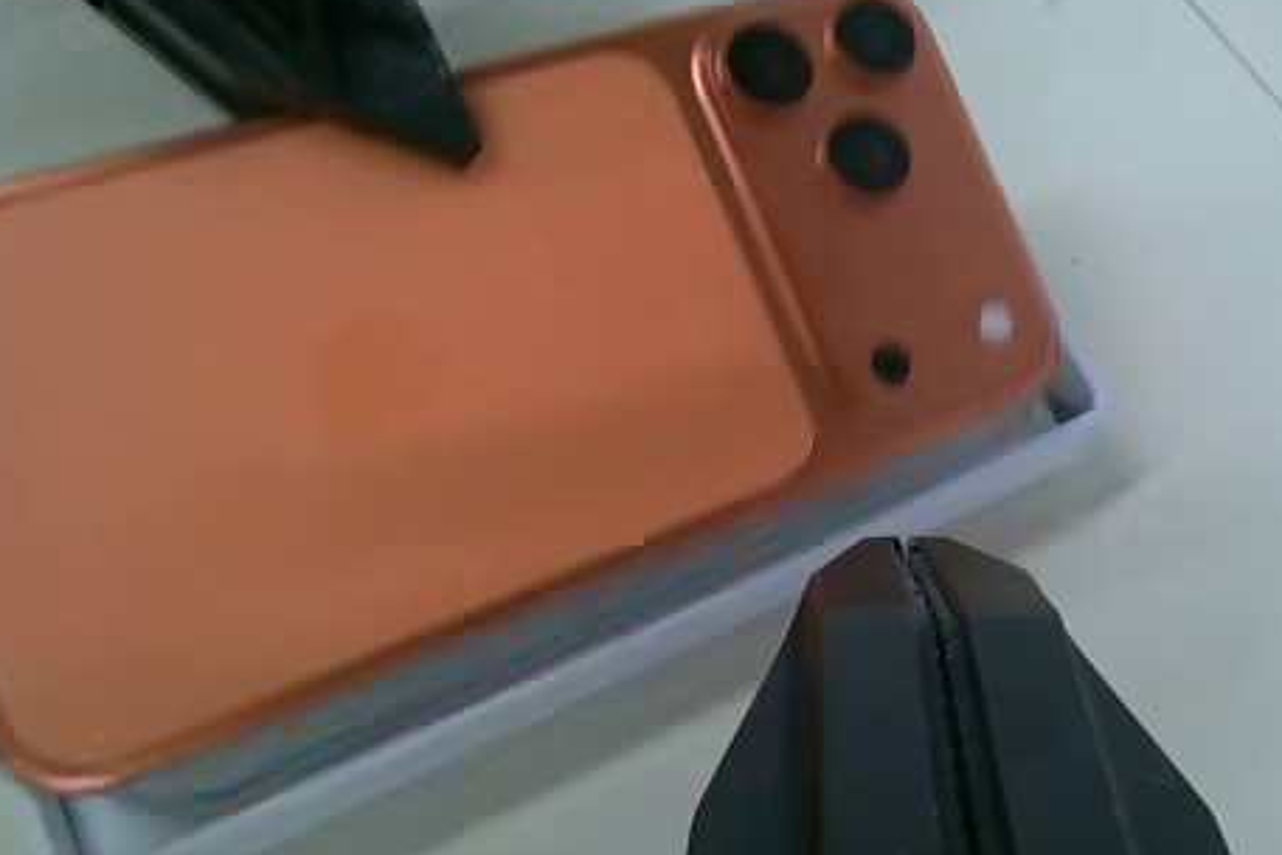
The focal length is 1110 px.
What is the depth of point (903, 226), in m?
0.173
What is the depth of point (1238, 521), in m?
0.214
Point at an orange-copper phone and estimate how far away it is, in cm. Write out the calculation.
Pixel: (721, 212)
Edge pixels: (353, 137), (542, 591)
Span in pixels = √((542 - 353)² + (591 - 137)²) = 492 px
Physical span ≈ 6.6 cm
Distance = focal length · physical span / span in pixels = 1110 · 6.6 / 492 = 14.9 cm
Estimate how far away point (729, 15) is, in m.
0.172
